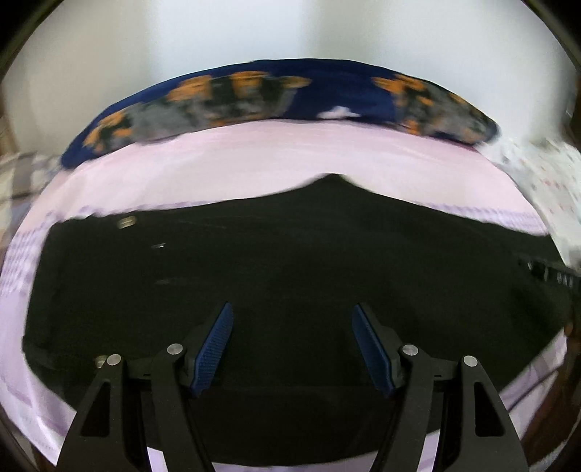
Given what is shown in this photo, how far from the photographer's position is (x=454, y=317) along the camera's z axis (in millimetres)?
141

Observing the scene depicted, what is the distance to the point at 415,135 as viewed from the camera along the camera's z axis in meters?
0.397

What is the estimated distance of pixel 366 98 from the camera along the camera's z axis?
329mm

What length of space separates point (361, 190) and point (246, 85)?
0.267 m

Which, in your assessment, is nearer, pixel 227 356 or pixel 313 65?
pixel 227 356

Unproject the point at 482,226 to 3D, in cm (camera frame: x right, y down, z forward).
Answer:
(25.6, -2.6, 21.8)

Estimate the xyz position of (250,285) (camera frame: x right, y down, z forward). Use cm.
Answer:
(-2.8, 2.7, 14.8)

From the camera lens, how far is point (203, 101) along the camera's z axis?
0.969 ft

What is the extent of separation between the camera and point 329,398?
0.101 metres

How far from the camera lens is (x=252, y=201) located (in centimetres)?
20.2

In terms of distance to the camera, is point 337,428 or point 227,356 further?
point 227,356

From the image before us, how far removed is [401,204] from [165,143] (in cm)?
36.7

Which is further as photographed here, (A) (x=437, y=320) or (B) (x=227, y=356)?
(A) (x=437, y=320)

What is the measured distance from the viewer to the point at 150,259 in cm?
14.0

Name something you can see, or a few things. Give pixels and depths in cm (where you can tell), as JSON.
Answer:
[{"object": "pink bed sheet", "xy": [254, 156], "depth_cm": 27.9}, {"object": "plaid cloth", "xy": [22, 171]}, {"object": "metal button", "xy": [127, 222], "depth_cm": 14.6}]

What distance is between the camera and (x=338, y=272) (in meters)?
0.161

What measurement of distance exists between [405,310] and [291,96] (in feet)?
1.169

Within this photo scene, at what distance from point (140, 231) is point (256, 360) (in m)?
0.128
